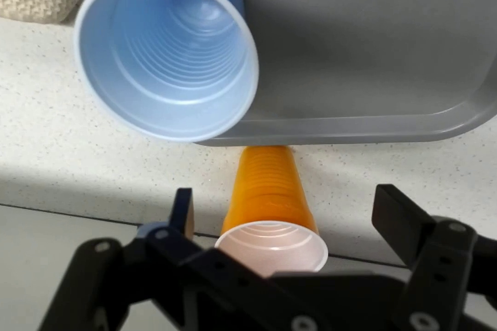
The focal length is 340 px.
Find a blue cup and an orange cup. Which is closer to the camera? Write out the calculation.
Blue cup: pixel (167, 56), depth ~ 23.0 cm
Orange cup: pixel (269, 238), depth ~ 31.3 cm
Comparison: 23.0 < 31.3
Closer: blue cup
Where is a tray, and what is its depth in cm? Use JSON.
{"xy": [385, 70], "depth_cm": 28.2}
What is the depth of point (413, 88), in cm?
29.1
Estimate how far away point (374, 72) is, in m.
0.284
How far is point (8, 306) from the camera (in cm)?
36.8
